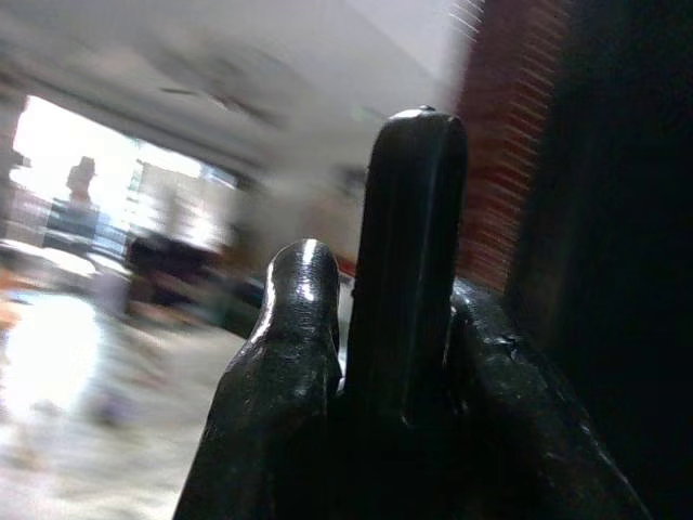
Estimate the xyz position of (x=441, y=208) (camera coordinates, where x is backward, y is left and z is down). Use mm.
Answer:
(-69, -14, -8)

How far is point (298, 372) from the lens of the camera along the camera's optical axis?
0.060 m

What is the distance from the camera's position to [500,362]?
6.4cm

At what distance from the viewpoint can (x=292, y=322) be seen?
0.067 m

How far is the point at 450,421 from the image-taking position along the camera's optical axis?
0.069 m

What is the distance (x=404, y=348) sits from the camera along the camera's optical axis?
0.224ft

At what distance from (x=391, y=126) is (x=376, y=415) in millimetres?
48

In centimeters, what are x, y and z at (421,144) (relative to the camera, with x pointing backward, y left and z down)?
(-7.1, -1.1, -1.8)

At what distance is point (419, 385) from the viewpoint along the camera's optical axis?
0.068m

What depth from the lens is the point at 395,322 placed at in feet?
0.225

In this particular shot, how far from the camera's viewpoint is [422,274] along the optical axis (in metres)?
0.068

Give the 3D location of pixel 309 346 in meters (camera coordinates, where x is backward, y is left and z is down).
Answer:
(-0.064, 0.006, 0.012)

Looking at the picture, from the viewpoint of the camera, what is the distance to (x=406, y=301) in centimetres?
6.8
